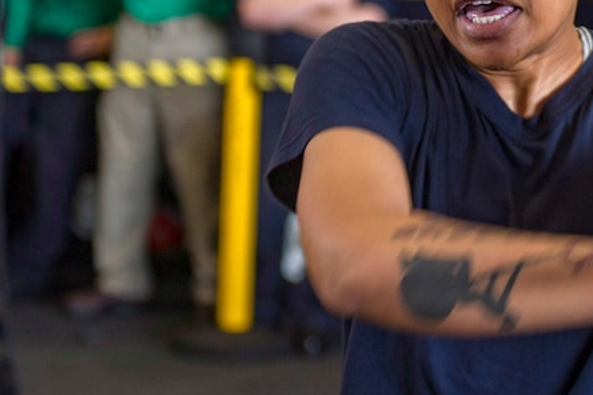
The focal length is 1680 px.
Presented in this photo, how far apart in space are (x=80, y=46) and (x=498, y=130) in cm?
575

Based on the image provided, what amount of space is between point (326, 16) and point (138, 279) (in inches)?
59.9

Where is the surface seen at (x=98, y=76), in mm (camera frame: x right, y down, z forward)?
(-790, -483, 6751)

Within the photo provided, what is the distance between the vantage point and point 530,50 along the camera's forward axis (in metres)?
1.73

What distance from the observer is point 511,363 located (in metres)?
1.75

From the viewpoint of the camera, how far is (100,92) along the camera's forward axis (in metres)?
7.34

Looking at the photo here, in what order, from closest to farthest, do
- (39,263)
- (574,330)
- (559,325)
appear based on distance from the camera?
(559,325)
(574,330)
(39,263)

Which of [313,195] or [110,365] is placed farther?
[110,365]

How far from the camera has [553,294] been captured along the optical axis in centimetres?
147

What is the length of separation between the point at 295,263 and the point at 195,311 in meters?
0.80

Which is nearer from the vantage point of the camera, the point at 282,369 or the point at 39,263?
the point at 282,369

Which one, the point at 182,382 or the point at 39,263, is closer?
the point at 182,382

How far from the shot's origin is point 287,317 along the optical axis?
6.79m

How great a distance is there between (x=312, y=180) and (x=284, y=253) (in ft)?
16.7

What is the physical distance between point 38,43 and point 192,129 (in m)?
0.95

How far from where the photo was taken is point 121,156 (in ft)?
23.4

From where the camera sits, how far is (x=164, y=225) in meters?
8.19

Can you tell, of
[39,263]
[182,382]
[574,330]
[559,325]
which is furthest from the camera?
[39,263]

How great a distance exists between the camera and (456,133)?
70.4 inches

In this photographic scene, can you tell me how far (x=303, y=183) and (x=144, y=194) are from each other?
5.59 meters

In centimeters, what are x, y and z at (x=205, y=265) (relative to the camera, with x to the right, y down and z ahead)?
(-39, 29, 713)

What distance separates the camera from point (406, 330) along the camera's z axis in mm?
1611

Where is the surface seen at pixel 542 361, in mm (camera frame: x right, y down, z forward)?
(258, 173, 1752)
